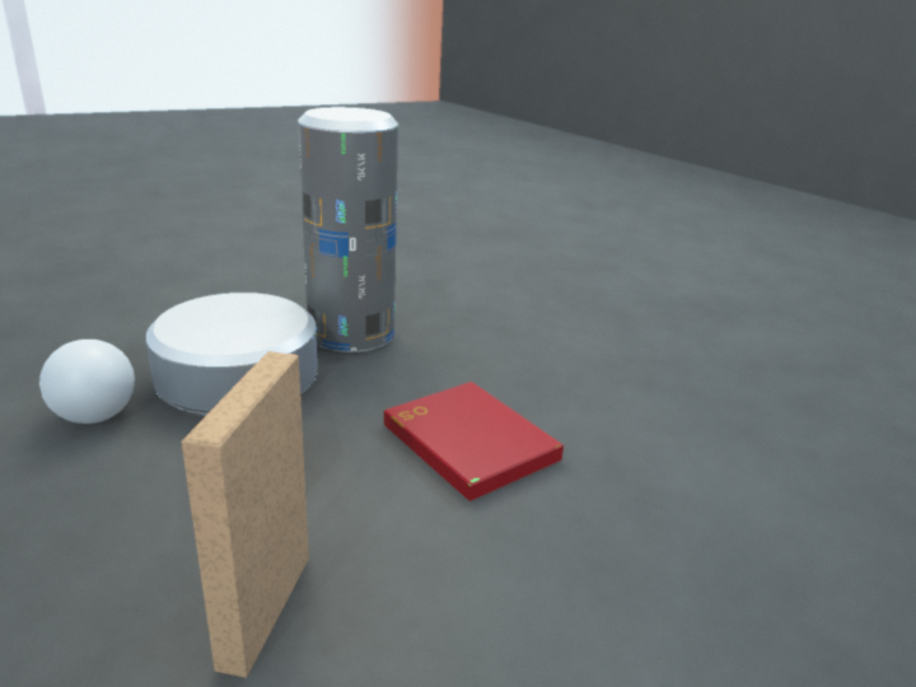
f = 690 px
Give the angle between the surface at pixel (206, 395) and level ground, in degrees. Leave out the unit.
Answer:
90
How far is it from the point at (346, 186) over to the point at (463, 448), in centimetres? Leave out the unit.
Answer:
15
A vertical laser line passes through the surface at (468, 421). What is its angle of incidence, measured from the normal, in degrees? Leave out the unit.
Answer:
0
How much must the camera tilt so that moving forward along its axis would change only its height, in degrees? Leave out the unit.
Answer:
64
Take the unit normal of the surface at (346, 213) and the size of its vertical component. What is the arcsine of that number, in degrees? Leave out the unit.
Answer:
0
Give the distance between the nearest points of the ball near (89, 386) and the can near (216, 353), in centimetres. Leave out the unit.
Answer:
1
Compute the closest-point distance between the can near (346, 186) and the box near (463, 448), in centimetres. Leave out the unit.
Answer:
7
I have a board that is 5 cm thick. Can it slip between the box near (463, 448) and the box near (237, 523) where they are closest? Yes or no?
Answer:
yes
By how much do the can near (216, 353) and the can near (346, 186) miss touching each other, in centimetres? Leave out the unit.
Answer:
1
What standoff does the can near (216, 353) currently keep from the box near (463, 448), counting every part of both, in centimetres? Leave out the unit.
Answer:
5
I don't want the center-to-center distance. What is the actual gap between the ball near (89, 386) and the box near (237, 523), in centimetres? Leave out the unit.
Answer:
12
